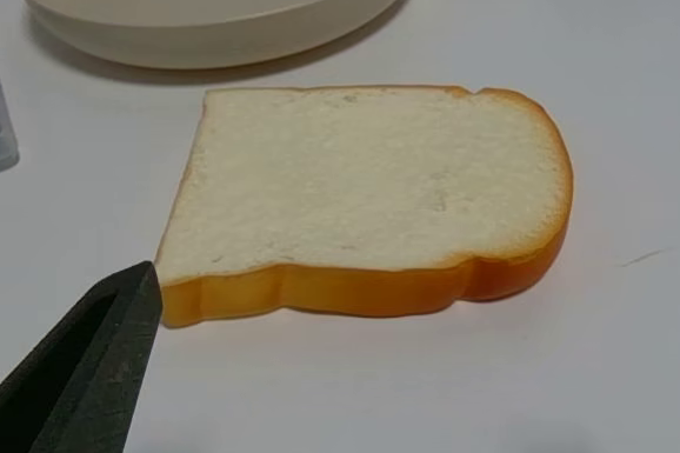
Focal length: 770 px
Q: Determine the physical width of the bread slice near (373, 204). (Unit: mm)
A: The bread slice near (373, 204): about 136 mm.
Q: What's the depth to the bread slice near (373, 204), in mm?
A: About 256 mm from the camera.
